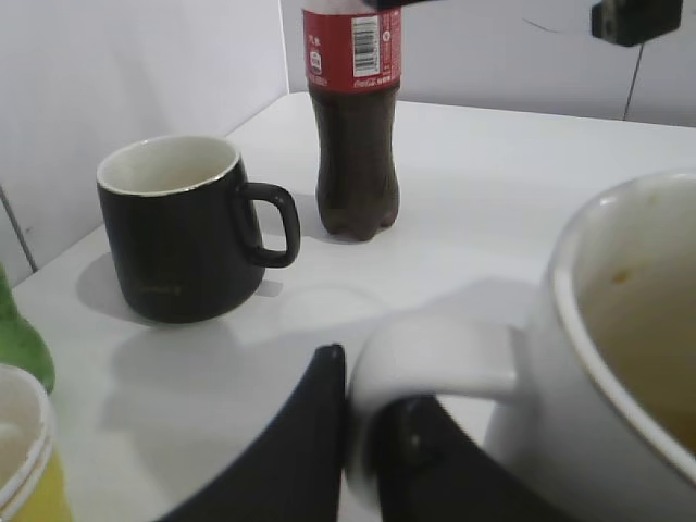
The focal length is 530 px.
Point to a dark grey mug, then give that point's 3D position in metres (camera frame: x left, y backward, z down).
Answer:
(179, 228), at (0.092, -0.292, -0.007)

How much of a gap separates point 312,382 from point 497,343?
3.4 cm

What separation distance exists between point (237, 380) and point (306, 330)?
0.05 m

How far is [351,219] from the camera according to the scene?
0.39 m

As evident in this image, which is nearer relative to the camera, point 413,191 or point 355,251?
point 355,251

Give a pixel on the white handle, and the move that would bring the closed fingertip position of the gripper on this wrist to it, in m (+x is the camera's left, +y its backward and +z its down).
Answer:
(435, 352), offset (-0.012, 0.031, -0.013)

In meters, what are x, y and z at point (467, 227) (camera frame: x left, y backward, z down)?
(-0.090, -0.406, -0.011)

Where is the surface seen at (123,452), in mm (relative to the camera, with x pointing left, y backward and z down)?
(105, -252, 98)

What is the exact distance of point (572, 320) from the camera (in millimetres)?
77

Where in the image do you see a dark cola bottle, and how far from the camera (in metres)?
(353,121), 0.345 metres

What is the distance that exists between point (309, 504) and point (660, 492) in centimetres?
4.3

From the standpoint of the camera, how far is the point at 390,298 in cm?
33.9

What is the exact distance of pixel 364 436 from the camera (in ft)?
0.31

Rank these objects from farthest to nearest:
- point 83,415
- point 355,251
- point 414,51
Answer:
point 414,51 → point 355,251 → point 83,415

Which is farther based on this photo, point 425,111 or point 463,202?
point 425,111

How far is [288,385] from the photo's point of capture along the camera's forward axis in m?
0.28

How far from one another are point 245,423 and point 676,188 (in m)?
0.22

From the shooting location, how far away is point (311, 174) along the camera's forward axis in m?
0.49

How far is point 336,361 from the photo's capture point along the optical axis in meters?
0.11

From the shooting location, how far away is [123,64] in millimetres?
421
